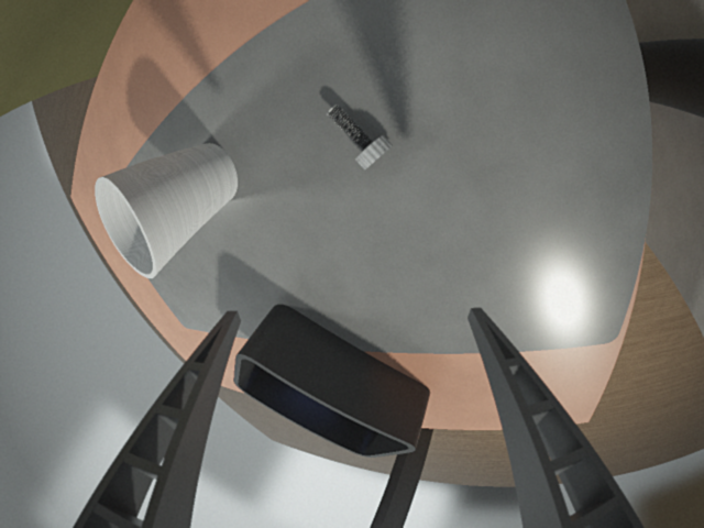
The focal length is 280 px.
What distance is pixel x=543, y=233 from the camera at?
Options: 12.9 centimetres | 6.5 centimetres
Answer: 12.9 centimetres
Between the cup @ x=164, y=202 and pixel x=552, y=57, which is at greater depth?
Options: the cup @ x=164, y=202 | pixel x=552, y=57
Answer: the cup @ x=164, y=202
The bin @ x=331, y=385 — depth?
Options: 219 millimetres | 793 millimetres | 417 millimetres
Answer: 219 millimetres
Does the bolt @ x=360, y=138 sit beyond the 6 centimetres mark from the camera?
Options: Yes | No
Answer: Yes
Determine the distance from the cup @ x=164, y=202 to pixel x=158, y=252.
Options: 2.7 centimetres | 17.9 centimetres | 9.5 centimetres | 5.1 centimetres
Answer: 2.7 centimetres
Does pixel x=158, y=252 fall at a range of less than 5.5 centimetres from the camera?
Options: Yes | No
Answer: No
